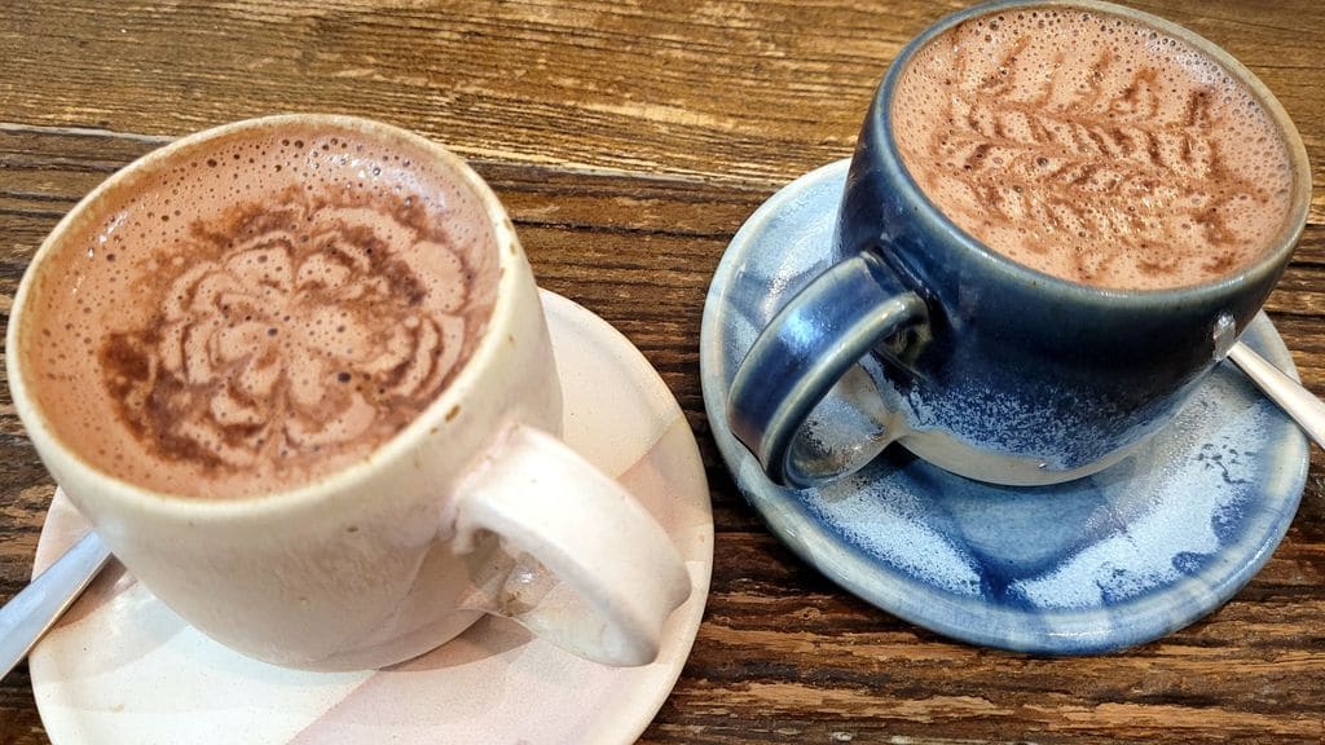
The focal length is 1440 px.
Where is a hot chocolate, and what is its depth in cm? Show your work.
Pixel: (259, 311)
Edge pixels: (36, 393), (485, 223)
Size in the image = √((485 - 36)² + (393 - 223)²) = 480 px
True size ≈ 9.2 cm
Depth = focal length · true size / size in the image = 1440 · 9.2 / 480 = 27.6 cm
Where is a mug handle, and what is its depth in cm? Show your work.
Pixel: (576, 546)
Edge pixels: (492, 450), (659, 647)
Size in the image = √((659 - 492)² + (647 - 450)²) = 258 px
True size ≈ 4.4 cm
Depth = focal length · true size / size in the image = 1440 · 4.4 / 258 = 24.6 cm
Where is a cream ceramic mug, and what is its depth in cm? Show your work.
Pixel: (368, 508)
Edge pixels: (34, 259), (659, 640)
Size in the image = √((659 - 34)² + (640 - 259)²) = 732 px
True size ≈ 12.8 cm
Depth = focal length · true size / size in the image = 1440 · 12.8 / 732 = 25.2 cm
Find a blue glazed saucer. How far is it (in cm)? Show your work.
Pixel: (1012, 537)
Edge pixels: (700, 362), (1251, 574)
Size in the image = √((1251 - 700)² + (574 - 362)²) = 590 px
True size ≈ 13.3 cm
Depth = focal length · true size / size in the image = 1440 · 13.3 / 590 = 32.5 cm
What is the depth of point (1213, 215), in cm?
30.7
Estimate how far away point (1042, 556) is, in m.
0.319
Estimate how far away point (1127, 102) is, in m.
0.332
